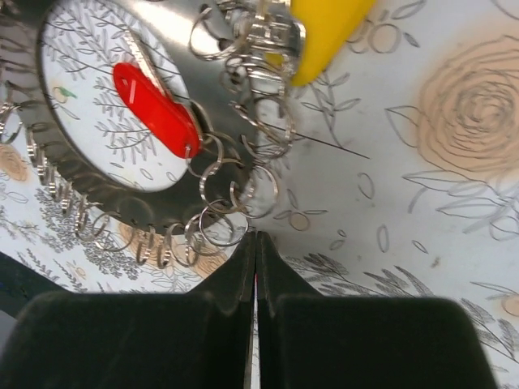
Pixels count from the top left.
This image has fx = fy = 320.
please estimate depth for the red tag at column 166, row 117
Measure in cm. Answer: Around 12.9 cm.
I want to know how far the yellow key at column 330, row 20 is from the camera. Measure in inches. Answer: Around 3.7 in.
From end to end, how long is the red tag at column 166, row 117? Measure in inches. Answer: Around 2.0 in.
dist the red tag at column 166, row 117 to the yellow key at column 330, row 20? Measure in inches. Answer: Around 2.8 in.
